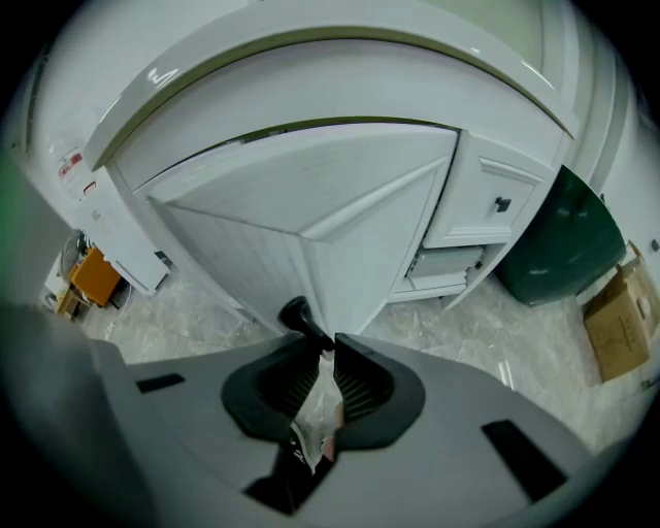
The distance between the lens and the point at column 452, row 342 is 20.3 inches.
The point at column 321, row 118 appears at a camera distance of 5.5 inches.
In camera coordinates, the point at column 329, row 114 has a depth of 5.4 inches.
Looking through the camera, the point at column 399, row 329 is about 23.2 inches away.
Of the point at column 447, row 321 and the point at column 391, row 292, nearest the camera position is the point at column 391, row 292.
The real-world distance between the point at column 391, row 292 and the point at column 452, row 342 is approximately 16.9 inches.
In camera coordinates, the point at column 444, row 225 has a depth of 9.6 inches.
